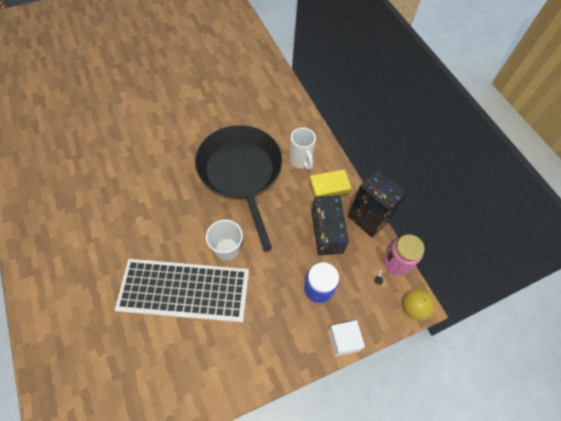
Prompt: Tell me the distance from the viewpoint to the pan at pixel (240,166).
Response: 44.5 inches

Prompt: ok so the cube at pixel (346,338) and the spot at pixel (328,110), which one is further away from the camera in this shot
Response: the spot at pixel (328,110)

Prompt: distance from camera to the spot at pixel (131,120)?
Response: 47.2 inches

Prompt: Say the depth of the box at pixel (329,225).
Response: 38.1 inches

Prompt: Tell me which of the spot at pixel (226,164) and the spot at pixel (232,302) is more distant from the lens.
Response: the spot at pixel (226,164)

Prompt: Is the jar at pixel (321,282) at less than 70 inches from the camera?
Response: yes

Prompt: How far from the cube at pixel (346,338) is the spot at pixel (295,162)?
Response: 19.7 inches

